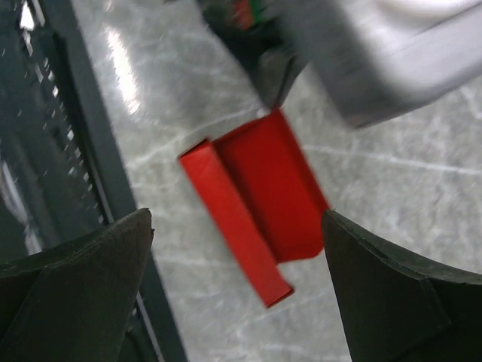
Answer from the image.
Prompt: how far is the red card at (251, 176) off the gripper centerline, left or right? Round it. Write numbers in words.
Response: right one centimetre

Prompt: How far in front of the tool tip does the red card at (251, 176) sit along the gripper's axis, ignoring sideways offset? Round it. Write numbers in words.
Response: nine centimetres

